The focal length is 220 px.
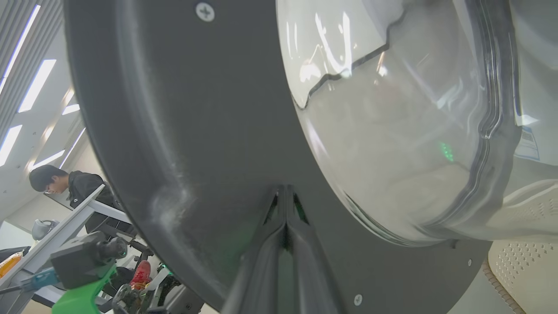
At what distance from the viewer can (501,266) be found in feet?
1.139

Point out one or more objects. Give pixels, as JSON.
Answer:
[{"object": "bowl", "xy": [392, 108]}, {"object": "person", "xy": [65, 187]}]

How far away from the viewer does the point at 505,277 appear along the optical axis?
355mm
